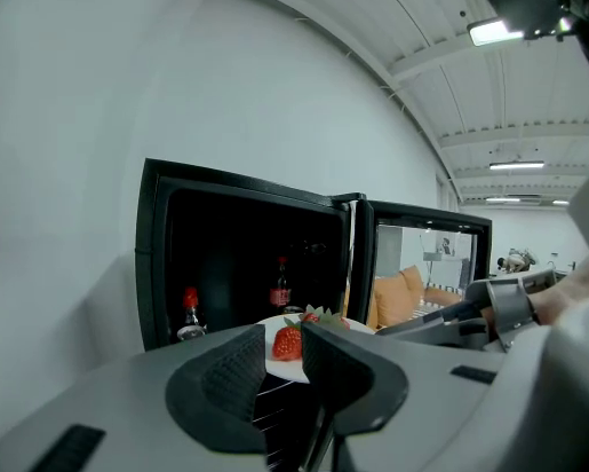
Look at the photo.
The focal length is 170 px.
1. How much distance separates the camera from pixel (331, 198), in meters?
0.339 meters
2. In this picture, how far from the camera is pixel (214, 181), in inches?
8.1 inches
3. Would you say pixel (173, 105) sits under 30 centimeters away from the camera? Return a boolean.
False
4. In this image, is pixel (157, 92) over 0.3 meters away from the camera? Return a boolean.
True
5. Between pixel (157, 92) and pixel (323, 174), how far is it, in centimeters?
96.5 centimeters
